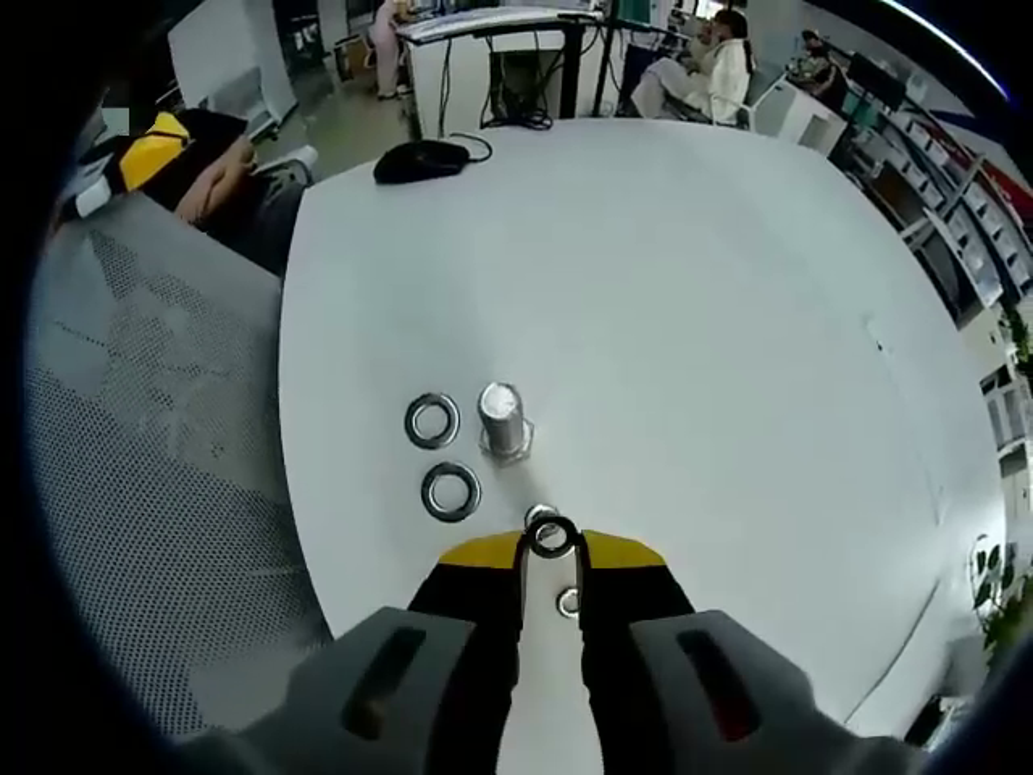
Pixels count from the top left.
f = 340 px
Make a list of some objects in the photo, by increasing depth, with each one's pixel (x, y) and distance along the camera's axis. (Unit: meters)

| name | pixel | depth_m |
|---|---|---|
| silver metal bolt | [507, 435] | 0.160 |
| black computer mouse | [417, 160] | 0.291 |

